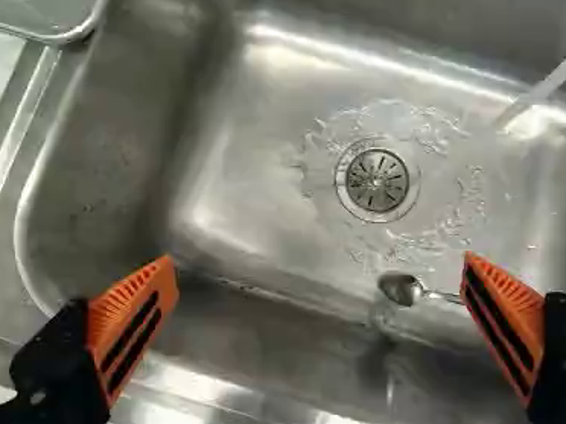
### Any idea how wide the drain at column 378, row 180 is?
about 108 mm

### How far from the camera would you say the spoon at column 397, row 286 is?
about 463 mm

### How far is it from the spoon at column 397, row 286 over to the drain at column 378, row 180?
about 140 mm

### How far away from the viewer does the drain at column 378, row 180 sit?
about 487 mm

